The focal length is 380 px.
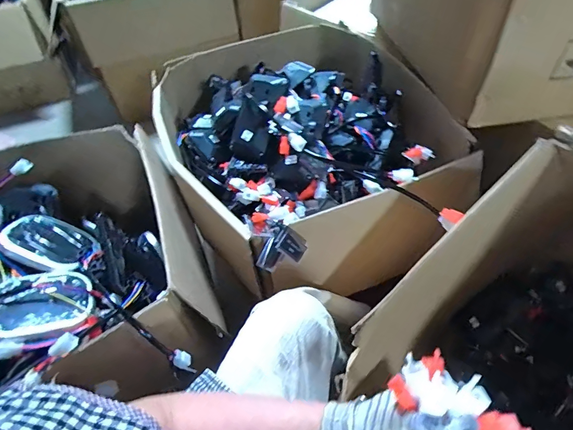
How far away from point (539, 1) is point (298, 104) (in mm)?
391

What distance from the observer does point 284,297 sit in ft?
1.85

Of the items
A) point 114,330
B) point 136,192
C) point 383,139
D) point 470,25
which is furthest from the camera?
point 136,192

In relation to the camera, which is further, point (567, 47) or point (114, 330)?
point (567, 47)

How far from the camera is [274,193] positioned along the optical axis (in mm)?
724

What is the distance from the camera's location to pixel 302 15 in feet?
4.33

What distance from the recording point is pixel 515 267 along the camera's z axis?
0.82 meters

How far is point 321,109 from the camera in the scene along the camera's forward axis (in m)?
0.72

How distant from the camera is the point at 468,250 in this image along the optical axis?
595 millimetres

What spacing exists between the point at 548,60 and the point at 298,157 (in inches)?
16.92

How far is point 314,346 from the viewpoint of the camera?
0.54 m

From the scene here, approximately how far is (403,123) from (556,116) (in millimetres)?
316

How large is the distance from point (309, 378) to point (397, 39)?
850 millimetres

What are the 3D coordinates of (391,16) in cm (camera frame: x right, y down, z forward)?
(25.9, -48.9, 94.3)

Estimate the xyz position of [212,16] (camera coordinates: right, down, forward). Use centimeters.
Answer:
(-28.5, -76.3, 147.4)

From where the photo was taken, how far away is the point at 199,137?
0.81 meters

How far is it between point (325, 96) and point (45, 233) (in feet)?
2.03

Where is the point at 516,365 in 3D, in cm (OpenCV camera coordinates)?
(45.7, 30.0, 75.6)

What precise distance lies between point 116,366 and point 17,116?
1519 millimetres

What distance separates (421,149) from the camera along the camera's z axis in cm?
73.1

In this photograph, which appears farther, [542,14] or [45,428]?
[542,14]

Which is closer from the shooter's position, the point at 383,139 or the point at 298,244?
the point at 298,244

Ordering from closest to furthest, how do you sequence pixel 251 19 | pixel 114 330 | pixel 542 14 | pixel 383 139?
pixel 114 330
pixel 542 14
pixel 383 139
pixel 251 19
